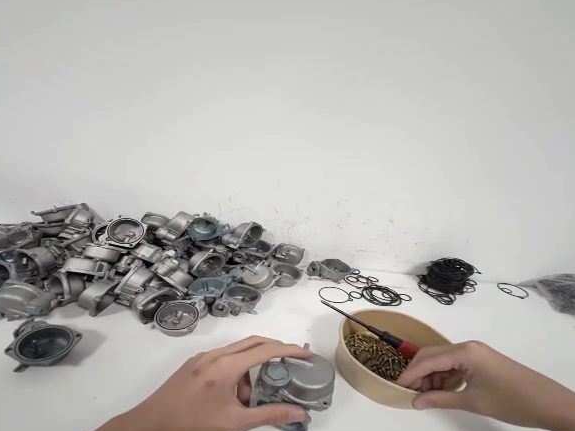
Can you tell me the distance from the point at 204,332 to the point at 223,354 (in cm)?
14.9

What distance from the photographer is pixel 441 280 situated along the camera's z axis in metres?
0.596

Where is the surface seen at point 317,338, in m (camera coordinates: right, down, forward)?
(0.041, 0.229, 0.431)

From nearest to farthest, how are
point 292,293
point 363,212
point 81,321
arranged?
point 81,321, point 292,293, point 363,212

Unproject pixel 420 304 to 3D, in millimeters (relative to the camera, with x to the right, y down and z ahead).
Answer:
(235, 210, 565)

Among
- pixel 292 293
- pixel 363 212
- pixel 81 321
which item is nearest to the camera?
pixel 81 321

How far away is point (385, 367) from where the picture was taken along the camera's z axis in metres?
0.395

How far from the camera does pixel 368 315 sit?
0.431 m

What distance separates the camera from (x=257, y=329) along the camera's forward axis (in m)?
0.428

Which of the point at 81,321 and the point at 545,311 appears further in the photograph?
the point at 545,311

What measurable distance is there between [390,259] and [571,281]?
1.170 ft

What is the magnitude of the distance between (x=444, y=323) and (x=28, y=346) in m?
0.592

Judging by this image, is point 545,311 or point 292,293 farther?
point 545,311

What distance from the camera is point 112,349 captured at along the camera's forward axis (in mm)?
351

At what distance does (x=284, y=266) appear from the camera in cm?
56.2

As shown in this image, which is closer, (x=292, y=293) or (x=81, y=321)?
(x=81, y=321)

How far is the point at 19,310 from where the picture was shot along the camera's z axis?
35.2 centimetres

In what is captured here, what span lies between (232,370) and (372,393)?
0.182 metres

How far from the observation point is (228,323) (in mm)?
424

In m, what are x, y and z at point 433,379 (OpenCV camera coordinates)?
(0.156, 0.233, 0.337)

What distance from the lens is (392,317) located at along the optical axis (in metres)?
0.437

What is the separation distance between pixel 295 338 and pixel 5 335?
362mm

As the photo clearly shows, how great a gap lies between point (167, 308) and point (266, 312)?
0.484 feet
